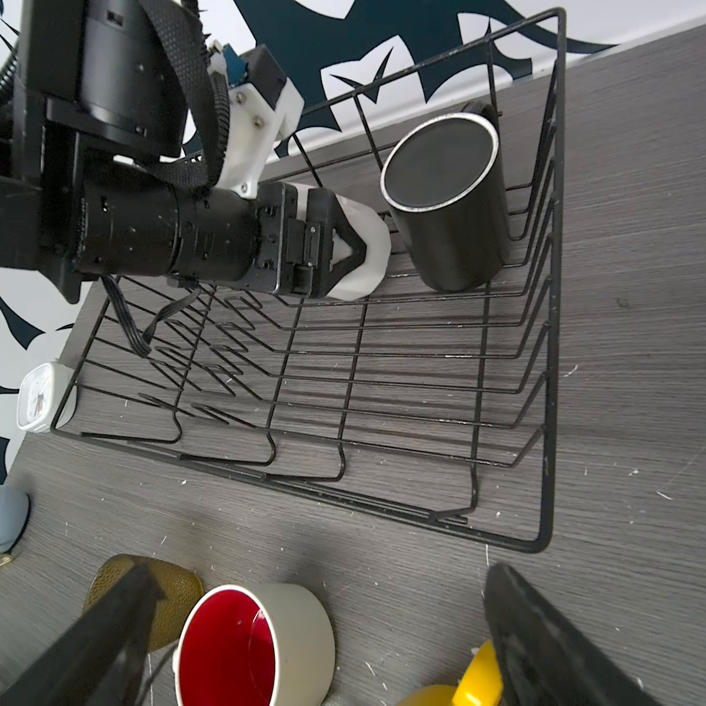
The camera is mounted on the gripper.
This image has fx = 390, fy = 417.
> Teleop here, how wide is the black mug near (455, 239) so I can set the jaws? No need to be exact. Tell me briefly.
Around 79 mm, I'd say.
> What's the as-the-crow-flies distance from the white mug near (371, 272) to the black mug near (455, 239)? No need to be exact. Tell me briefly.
80 mm
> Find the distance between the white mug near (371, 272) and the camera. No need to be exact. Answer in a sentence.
It's about 340 mm away.
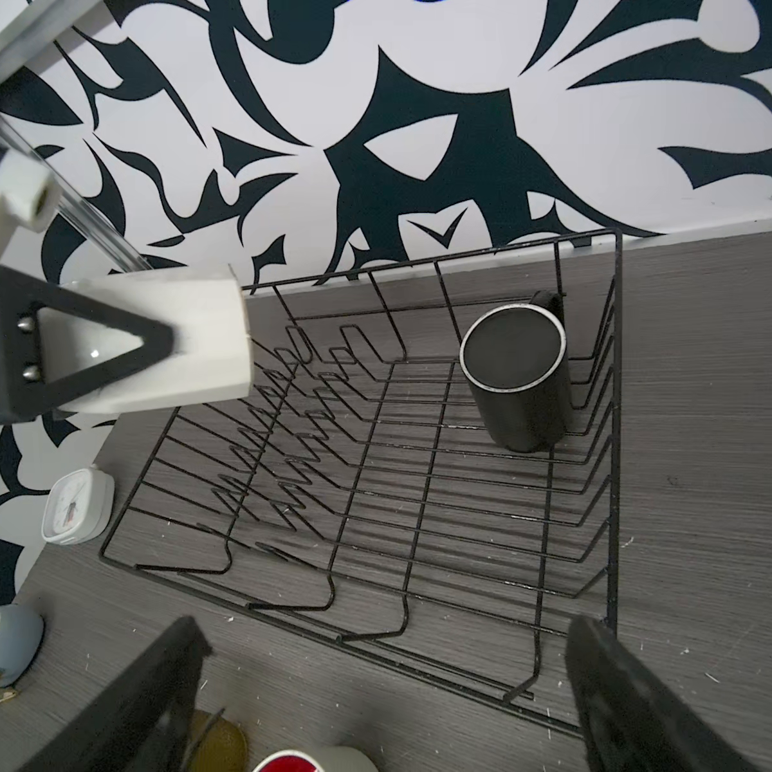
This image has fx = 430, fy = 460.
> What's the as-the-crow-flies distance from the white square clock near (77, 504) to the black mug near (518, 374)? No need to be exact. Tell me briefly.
633 mm
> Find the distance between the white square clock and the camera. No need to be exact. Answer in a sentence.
It's about 615 mm away.
